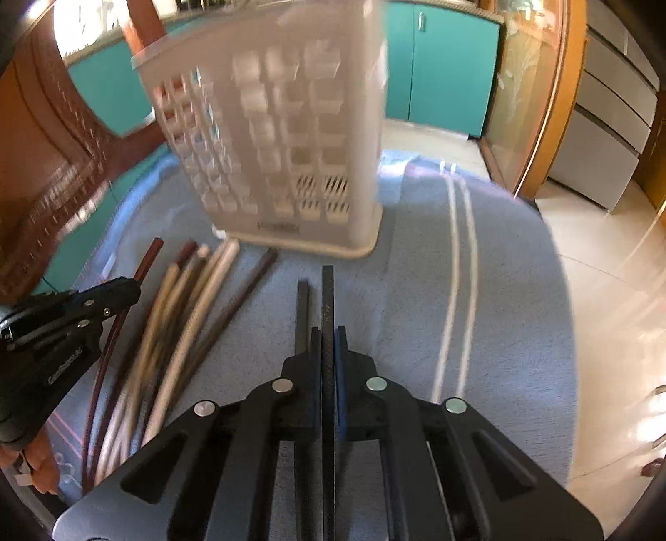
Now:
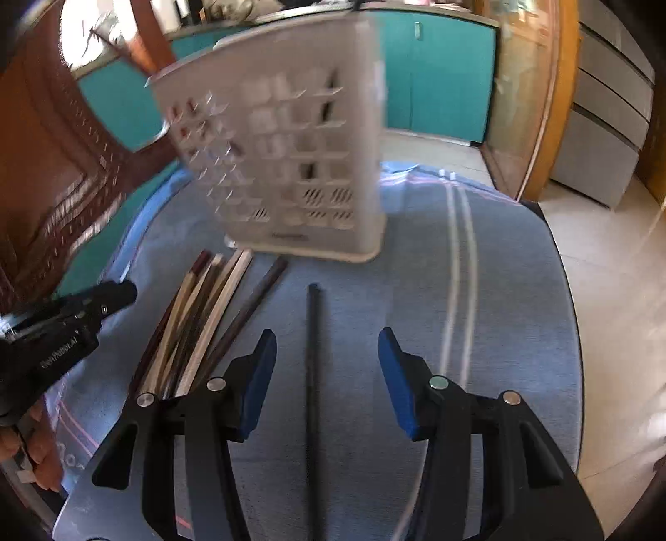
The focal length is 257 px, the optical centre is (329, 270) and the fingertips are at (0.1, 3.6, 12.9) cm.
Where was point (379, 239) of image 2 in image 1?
[375, 233]
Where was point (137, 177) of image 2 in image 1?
[124, 163]
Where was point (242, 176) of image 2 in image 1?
[230, 161]
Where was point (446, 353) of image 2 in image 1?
[444, 356]
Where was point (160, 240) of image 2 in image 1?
[145, 229]
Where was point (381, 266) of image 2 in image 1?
[377, 261]
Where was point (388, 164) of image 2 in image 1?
[387, 152]
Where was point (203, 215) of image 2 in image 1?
[190, 203]
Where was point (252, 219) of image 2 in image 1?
[240, 207]
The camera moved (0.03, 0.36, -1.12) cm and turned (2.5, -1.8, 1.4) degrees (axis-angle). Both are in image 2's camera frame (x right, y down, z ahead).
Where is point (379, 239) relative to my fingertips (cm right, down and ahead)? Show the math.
Match in image 1: (375, 233)
Lens distortion: small
Without the rotation = (375, 233) rotated by (-2.5, 1.8, -1.4) degrees = (382, 243)
Parallax in y = 243 − 239 = 4 px, too small to triangulate
Estimated depth ≈ 18.6 cm
Right of the camera = (x − centre x) × depth / focal length = (379 − 329) × 18.6 / 257 = 3.6 cm
Down from the camera = (y − centre y) × depth / focal length = (239 − 270) × 18.6 / 257 = -2.2 cm
Offset = (right, down, depth) − fingertips = (3.6, -2.2, 18.6) − (0.1, 3.6, 12.9) = (3.5, -5.8, 5.7) cm
Would closing now pinch that exact spot? no
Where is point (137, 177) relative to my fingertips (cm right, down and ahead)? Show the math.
Match in image 1: (124, 163)
Lens distortion: too large to triangulate
Estimated depth ≈ 19.3 cm
Right of the camera ≈ -19.4 cm
Down from the camera ≈ -9.4 cm
Offset = (right, down, depth) − fingertips = (-19.4, -9.4, 19.3) − (0.1, 3.6, 12.9) = (-19.5, -13.0, 6.4) cm
Would closing now pinch that exact spot? no
